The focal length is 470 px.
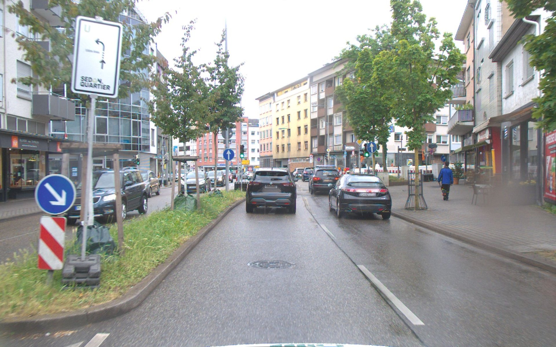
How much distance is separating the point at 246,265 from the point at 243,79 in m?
13.1

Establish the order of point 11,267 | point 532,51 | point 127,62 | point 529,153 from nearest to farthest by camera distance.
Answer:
1. point 11,267
2. point 127,62
3. point 532,51
4. point 529,153

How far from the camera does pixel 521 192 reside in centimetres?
1755

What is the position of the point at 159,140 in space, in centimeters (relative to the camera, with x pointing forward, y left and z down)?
(5923, 1554, -366)

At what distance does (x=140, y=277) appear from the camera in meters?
6.01

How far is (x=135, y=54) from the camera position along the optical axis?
679 centimetres

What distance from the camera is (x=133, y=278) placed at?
583 cm

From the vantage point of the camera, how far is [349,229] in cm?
1248

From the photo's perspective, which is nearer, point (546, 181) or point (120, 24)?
point (120, 24)

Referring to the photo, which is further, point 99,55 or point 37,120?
point 37,120

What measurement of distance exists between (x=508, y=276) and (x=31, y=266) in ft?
21.6

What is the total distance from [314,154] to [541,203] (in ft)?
189

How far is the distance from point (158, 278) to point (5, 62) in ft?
73.0

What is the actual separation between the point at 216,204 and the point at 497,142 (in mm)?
19485

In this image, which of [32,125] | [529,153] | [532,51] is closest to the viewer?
[532,51]

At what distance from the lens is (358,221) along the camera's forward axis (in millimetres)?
14585

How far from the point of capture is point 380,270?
7.23 m

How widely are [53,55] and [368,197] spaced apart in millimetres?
10368

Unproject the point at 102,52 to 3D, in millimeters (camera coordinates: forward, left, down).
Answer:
(5437, 2089, -1316)

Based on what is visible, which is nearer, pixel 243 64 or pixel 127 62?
pixel 127 62

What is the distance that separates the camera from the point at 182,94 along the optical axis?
13284mm

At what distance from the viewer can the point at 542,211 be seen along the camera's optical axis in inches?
586

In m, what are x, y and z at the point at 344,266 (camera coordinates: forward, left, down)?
(7.47, -0.99, 1.46)
